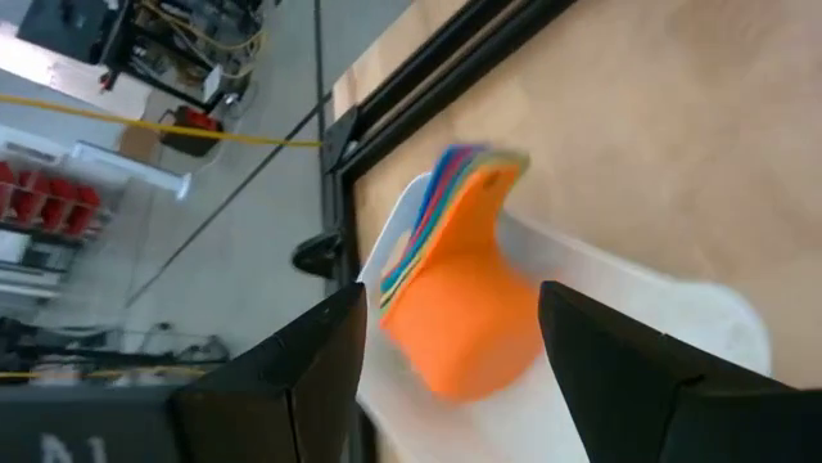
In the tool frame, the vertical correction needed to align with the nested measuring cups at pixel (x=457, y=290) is 1.7 inches down.
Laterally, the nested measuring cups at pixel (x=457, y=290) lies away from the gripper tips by 0.5 inches right.
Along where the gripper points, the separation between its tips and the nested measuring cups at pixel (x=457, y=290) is 3.7 inches.
